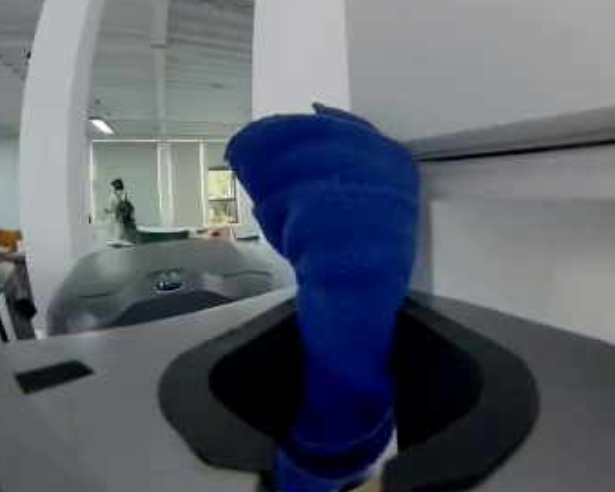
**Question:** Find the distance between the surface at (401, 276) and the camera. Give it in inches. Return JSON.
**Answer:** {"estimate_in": 3.5}

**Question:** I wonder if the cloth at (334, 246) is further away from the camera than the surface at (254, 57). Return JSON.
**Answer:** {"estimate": false}

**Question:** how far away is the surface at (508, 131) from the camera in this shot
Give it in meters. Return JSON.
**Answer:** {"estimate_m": 0.056}

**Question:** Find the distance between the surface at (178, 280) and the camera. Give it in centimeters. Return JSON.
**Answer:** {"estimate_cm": 49.3}

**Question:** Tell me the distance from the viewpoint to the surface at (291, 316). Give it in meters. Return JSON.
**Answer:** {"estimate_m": 0.092}

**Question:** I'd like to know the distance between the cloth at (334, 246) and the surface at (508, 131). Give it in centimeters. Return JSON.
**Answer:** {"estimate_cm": 5.9}

